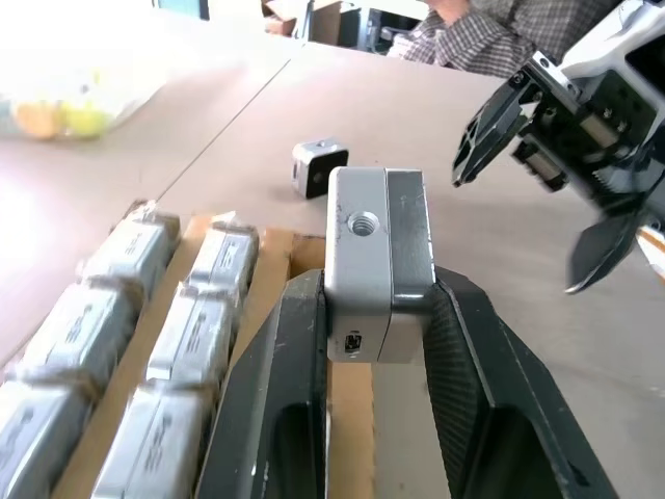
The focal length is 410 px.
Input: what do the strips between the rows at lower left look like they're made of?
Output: They look like brown cardboard.
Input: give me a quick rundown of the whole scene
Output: A black two-finger gripper is over a light tabletop, holding a small silver and grey block-shaped device above a cardboard box. Rows of wrapped silver items sit at the lower left, and another small silver device with a dark face stands on the table behind. A second robot gripper is at the upper right, and a person in a checked top is in the background.
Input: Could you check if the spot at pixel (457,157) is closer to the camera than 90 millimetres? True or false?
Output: false
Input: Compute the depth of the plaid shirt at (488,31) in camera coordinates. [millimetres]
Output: Roughly 833 millimetres.
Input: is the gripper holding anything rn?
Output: Yes, it's gripping a small silver and grey block-shaped device with a threaded hole in it.
